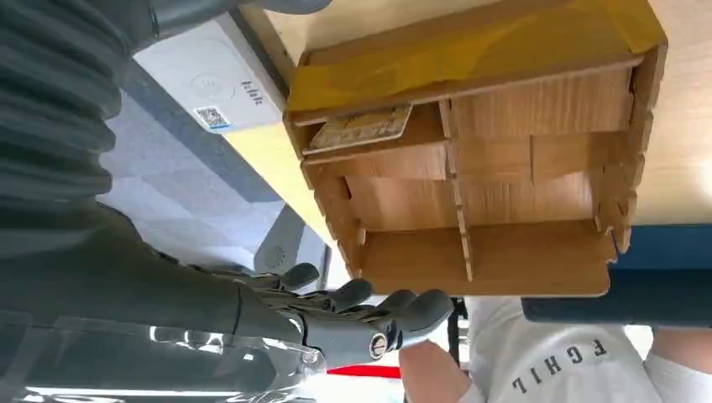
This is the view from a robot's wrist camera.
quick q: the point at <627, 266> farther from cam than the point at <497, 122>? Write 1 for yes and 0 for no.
1
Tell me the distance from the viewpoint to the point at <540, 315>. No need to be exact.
Close to 403 millimetres.
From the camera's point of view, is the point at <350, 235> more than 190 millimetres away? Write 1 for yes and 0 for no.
1
